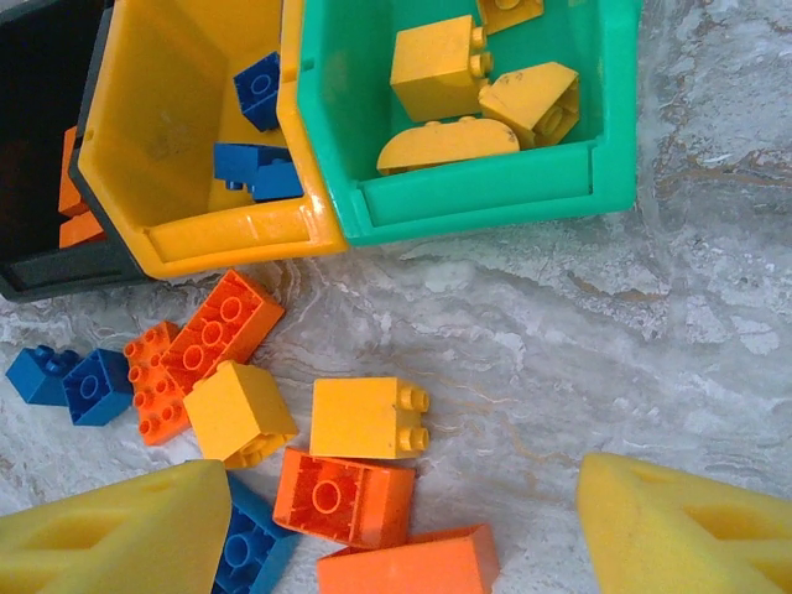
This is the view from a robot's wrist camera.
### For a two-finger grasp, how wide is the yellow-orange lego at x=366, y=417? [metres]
About 0.031 m across.

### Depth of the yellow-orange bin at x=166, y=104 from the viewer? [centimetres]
Close to 27.3 cm.

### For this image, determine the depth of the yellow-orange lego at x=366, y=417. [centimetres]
Looks like 19.4 cm.

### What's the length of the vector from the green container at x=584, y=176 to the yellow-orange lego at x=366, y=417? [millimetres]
~126 mm

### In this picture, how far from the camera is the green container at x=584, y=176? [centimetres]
Depth: 18.2 cm.

